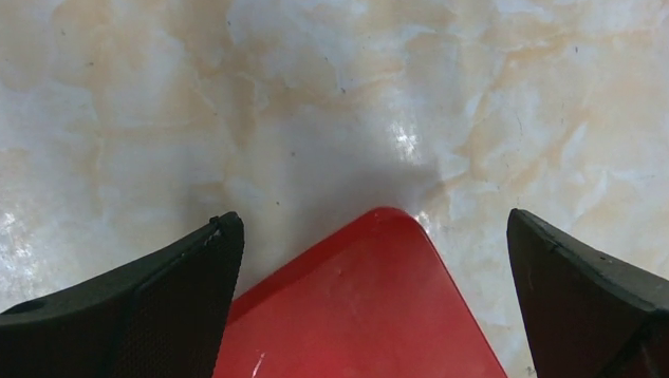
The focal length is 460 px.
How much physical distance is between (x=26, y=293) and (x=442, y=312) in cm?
14.0

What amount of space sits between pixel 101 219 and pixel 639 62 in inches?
8.28

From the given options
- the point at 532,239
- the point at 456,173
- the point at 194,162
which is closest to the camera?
the point at 532,239

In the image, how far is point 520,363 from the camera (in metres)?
0.198

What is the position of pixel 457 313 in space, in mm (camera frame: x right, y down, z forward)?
(49, 50, 183)

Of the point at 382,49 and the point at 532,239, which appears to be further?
the point at 382,49

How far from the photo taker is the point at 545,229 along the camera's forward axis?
119 millimetres

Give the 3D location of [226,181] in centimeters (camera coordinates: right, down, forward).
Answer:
(-3.5, -0.3, 15.2)

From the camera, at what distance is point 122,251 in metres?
0.150

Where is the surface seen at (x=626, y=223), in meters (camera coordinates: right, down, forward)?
(0.131, 0.016, 0.195)

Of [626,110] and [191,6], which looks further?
[626,110]

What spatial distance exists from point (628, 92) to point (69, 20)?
204 millimetres

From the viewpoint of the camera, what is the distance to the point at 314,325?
6.63 inches

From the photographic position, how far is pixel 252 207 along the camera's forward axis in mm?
155

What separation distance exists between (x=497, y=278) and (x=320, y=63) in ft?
0.366

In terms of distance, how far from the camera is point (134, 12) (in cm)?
13.5

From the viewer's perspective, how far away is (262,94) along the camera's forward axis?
0.147 m

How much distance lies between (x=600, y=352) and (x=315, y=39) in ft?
0.382

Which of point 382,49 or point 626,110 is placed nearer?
point 382,49

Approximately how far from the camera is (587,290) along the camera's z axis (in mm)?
90

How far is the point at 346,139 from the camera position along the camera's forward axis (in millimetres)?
157

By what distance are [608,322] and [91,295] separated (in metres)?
0.095

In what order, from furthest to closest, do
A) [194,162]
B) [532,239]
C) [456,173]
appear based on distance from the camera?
[456,173], [194,162], [532,239]
